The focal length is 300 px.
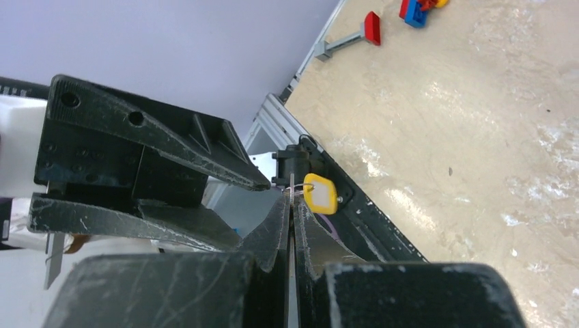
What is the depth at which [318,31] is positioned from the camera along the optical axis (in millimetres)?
774

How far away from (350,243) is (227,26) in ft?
1.786

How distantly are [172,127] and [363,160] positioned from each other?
0.488 meters

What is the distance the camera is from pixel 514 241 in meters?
0.436

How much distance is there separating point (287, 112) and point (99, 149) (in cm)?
64.2

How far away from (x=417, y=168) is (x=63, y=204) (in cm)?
52.1

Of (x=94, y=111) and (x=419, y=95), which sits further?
(x=419, y=95)

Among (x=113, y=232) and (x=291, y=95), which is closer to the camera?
(x=113, y=232)

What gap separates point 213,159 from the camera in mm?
168

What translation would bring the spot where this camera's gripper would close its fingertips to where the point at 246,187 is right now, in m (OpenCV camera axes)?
(-0.025, -0.016, 0.014)

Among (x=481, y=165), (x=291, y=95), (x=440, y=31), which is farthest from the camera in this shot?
(x=291, y=95)

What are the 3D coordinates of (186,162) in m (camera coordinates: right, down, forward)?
(-0.061, -0.003, 0.165)

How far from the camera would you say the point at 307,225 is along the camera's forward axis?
103 mm

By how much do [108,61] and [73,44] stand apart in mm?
60

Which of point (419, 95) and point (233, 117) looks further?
point (233, 117)

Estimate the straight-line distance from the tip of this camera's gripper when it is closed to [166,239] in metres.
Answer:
0.076

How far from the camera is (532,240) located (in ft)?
1.384

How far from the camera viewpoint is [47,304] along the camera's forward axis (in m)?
2.145

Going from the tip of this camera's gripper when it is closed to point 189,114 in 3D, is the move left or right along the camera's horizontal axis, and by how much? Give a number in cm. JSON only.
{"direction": "left", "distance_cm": 6.9}

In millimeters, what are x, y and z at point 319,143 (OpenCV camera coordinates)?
(59, -58, 711)

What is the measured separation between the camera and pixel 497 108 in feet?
1.524

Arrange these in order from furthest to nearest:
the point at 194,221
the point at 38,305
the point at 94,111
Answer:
the point at 38,305 > the point at 194,221 > the point at 94,111

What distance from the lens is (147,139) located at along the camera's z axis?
0.164m

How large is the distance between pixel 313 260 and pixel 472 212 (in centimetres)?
49.6

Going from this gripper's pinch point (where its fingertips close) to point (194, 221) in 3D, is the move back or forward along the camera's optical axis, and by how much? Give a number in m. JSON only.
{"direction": "forward", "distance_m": 0.038}

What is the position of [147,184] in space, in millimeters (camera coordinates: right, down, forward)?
(-99, 11, 198)

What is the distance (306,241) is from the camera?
0.089 m
